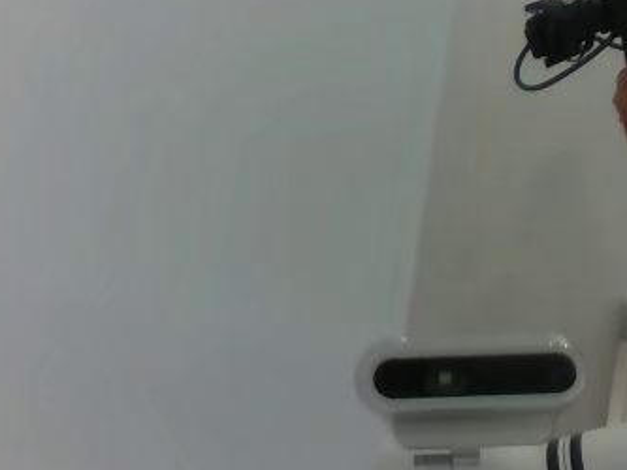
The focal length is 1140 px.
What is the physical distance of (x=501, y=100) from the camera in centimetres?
188.4

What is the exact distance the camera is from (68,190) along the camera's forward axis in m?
0.876

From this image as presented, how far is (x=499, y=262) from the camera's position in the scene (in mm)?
1870

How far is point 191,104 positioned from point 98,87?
7.1 cm

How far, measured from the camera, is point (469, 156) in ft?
6.166

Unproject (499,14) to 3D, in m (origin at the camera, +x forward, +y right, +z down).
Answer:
(1.894, 0.309, -0.368)

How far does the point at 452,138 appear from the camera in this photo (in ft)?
6.173

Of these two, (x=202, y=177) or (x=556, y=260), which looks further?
(x=556, y=260)

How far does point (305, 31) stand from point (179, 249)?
0.632 ft

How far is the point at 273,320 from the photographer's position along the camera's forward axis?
2.845 ft

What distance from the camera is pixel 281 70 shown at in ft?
2.874

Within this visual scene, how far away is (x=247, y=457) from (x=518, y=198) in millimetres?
1104

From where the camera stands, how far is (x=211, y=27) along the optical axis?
88.0cm

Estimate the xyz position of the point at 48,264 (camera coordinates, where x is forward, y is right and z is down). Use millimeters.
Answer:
(875, -200, 22)

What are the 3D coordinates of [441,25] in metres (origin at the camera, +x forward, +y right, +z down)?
(0.875, 0.098, -0.161)

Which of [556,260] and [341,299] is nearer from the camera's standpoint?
[341,299]

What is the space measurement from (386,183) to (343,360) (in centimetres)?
13.8

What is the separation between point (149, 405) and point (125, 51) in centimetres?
27.0

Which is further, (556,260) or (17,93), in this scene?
(556,260)

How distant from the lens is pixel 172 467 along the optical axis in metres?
0.870

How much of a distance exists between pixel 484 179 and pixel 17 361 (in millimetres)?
1137
